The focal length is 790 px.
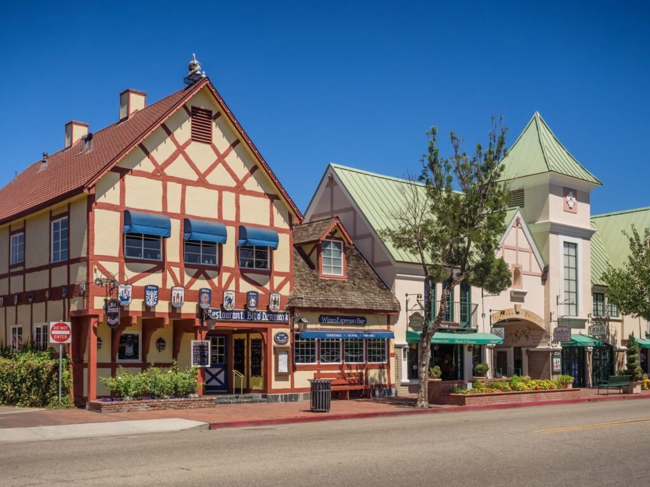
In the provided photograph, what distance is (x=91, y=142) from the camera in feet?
97.0

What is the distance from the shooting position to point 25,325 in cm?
2730

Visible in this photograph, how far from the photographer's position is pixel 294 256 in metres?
30.9

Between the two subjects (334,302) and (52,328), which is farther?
(334,302)

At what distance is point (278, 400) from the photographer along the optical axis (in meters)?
27.9

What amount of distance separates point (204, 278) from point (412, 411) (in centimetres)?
806

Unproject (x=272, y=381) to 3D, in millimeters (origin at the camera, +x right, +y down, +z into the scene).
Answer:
(-1850, 4879, 27766)

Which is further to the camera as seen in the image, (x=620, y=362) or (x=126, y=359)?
(x=620, y=362)

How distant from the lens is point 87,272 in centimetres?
2345

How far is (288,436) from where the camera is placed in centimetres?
1664

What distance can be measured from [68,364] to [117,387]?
7.20ft

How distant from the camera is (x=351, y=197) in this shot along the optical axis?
3469 cm

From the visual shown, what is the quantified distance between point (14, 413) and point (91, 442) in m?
7.16

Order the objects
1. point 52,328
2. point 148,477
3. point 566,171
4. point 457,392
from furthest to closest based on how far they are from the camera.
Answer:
point 566,171
point 457,392
point 52,328
point 148,477

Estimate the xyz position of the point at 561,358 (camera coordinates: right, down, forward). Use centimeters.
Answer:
(1213, 591, 4031)

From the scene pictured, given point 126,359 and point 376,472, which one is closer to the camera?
point 376,472

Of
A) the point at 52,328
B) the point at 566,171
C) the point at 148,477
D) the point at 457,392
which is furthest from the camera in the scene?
the point at 566,171

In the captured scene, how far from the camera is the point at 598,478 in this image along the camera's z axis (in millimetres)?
11242

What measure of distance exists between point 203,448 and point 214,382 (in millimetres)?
14410

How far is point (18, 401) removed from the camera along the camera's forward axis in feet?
80.7

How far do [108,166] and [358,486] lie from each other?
16.1 meters

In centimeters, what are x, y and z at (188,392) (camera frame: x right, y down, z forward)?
(-423, 460, 2428)

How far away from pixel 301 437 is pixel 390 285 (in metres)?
16.9
